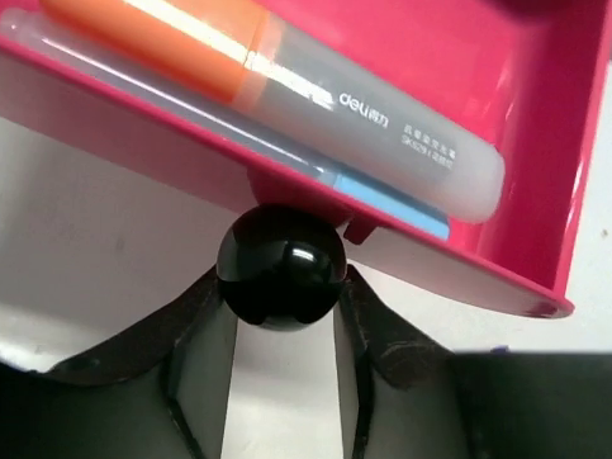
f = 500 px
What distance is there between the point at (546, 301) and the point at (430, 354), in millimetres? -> 80
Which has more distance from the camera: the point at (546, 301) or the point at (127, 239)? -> point at (127, 239)
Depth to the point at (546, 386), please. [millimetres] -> 33
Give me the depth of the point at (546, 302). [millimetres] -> 144
